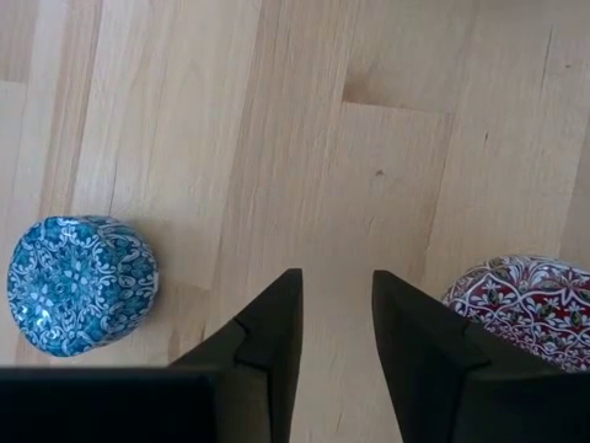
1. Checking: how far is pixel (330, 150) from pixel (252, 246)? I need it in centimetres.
5.3cm
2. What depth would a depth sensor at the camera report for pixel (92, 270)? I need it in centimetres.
16.4cm
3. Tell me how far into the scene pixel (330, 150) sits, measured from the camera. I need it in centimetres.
16.6cm
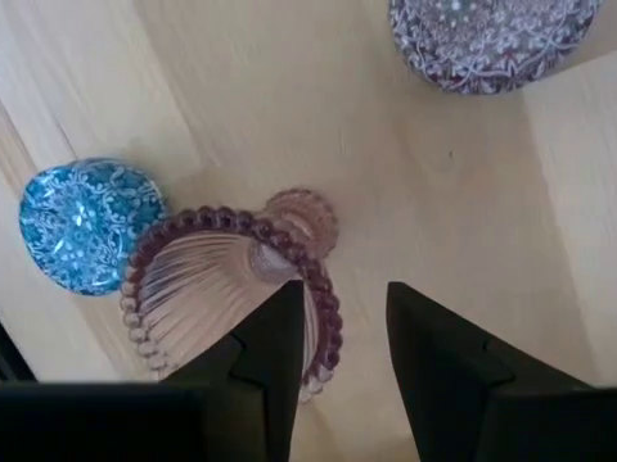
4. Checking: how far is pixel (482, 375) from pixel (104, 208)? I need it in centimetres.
15.9cm
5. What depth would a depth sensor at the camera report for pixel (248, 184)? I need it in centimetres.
18.9cm
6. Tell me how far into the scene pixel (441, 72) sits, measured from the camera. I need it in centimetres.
12.6cm
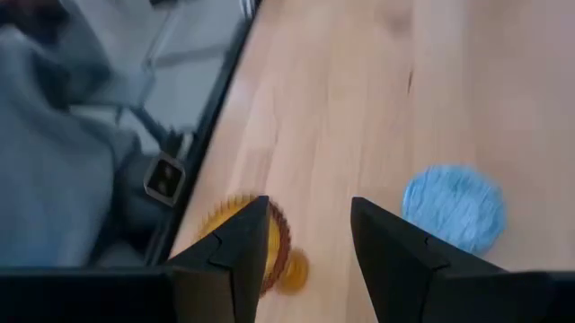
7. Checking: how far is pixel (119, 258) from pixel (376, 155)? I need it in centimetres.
28.9cm
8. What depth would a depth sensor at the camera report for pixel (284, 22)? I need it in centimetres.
42.5cm
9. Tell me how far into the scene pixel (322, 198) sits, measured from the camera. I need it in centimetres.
26.5cm
